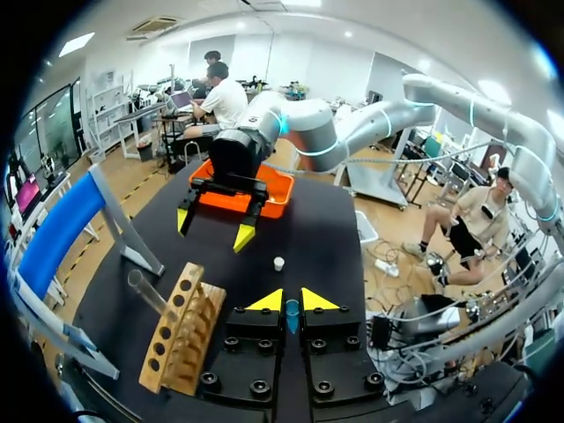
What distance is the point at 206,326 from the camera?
279 mm

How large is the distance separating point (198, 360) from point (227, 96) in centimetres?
194.3

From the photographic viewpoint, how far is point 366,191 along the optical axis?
2.033m

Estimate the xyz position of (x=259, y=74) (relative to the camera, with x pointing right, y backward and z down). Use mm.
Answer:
(-829, -3775, -3853)

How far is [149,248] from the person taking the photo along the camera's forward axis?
1.253 ft

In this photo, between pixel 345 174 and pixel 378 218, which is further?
pixel 345 174

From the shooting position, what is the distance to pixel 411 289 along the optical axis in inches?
49.72

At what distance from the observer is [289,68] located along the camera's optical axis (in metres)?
3.580

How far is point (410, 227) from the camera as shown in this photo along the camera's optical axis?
6.091 feet

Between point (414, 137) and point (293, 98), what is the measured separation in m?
3.012

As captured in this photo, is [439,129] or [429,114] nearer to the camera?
[429,114]

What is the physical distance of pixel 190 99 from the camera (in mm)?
1721

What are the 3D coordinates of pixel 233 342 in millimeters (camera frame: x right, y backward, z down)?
(-26, -70, 56)

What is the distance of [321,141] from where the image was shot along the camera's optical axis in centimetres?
35.3

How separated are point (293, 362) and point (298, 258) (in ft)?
0.794

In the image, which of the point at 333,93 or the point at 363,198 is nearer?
the point at 363,198

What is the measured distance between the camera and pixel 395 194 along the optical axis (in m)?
2.127

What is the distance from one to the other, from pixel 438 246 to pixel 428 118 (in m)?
2.063

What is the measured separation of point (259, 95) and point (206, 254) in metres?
0.398

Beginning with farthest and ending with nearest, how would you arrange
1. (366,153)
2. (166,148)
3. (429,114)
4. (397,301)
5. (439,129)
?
(439,129), (366,153), (166,148), (397,301), (429,114)

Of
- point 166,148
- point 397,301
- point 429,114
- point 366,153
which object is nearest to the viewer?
point 429,114

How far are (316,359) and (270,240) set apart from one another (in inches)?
16.39

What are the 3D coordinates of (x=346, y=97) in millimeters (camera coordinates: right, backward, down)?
(1448, -3944, -3202)
